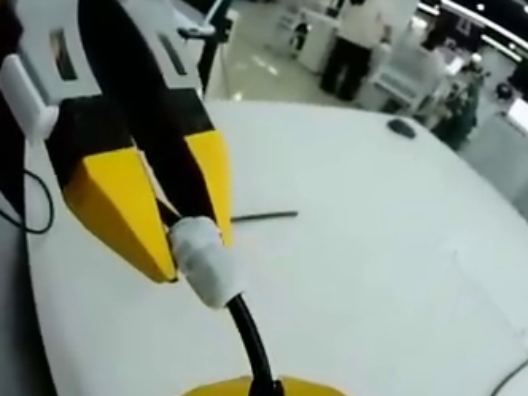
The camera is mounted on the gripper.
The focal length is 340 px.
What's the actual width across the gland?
Best guess: 1.9 centimetres.
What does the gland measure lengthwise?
About 3.3 centimetres, I think.
